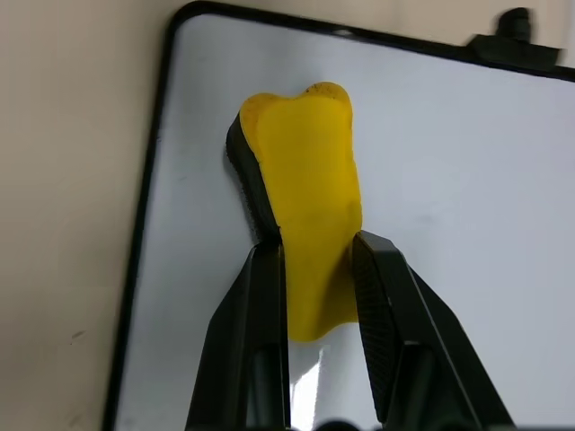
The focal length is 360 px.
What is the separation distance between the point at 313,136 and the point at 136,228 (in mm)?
57

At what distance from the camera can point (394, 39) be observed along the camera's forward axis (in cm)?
11.1

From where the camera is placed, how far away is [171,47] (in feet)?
0.332

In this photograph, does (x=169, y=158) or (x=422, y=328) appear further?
(x=169, y=158)

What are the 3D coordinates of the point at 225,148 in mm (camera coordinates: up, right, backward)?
(19, -16, -99)

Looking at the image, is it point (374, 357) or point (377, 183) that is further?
point (377, 183)

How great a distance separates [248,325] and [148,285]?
4.8cm

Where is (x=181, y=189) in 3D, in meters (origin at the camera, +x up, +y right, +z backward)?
(0.007, -0.029, -0.102)

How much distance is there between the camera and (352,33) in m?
0.109

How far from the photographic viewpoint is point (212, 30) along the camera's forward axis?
0.102 metres

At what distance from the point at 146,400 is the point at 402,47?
13.2cm

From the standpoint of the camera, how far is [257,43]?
4.10 inches

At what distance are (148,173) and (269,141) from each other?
0.122 feet

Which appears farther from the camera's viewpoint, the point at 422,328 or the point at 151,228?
the point at 151,228

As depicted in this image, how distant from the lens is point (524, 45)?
0.390 feet

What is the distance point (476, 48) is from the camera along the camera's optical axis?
11.5 centimetres

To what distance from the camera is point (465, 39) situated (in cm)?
11.4

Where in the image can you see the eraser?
[305, 225]
